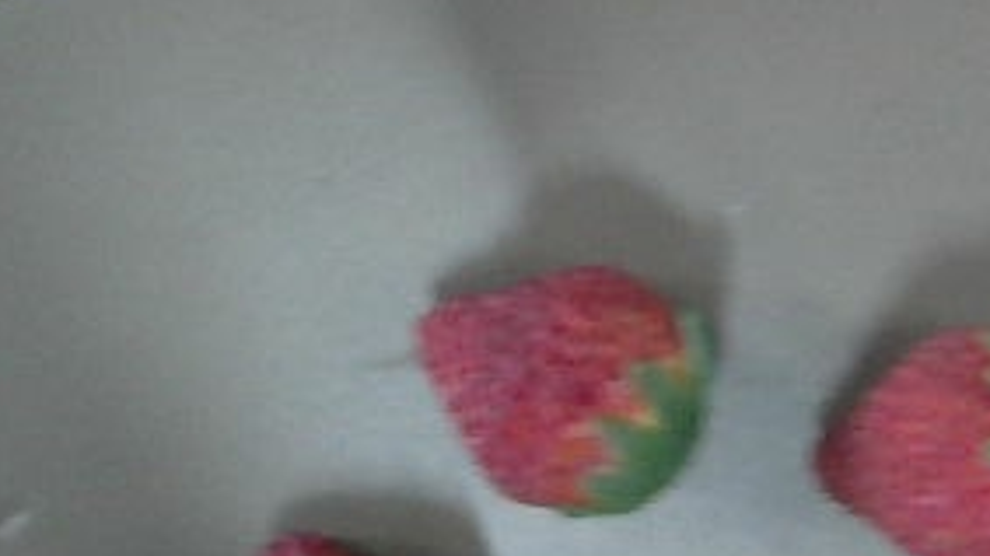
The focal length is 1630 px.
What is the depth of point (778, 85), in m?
0.209
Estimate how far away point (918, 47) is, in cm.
20.7
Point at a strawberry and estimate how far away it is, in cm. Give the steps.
Pixel: (571, 375)
Edge pixels: (457, 425), (711, 359)
Size in the image = √((711 - 457)² + (425 - 359)²) = 262 px
Physical size ≈ 3.3 cm
Distance = focal length · physical size / size in the image = 1630 · 3.3 / 262 = 20.5 cm
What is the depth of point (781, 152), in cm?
21.1
